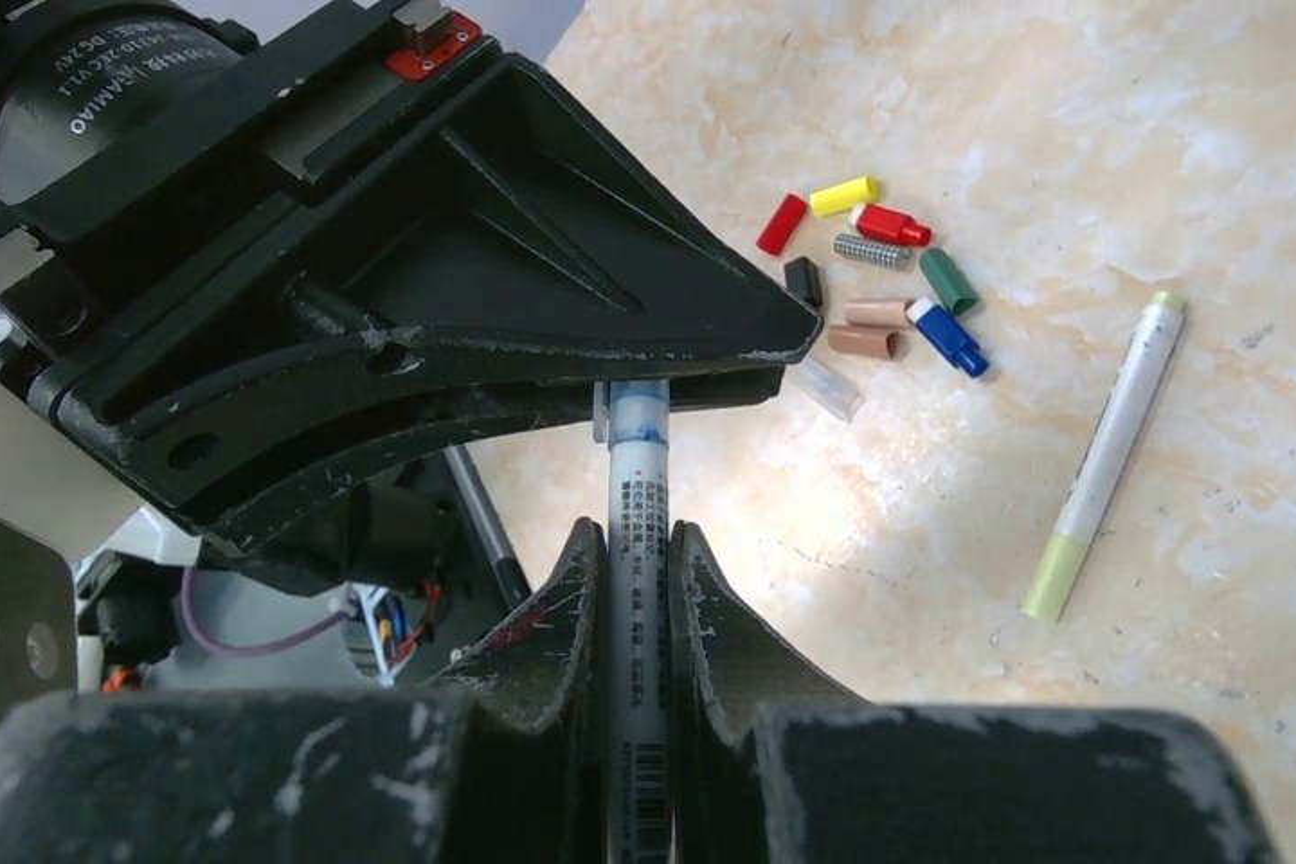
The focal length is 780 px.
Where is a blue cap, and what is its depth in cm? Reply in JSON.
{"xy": [936, 324], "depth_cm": 31.7}
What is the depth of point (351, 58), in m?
0.13
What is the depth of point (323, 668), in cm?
54.1
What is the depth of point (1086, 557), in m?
0.27
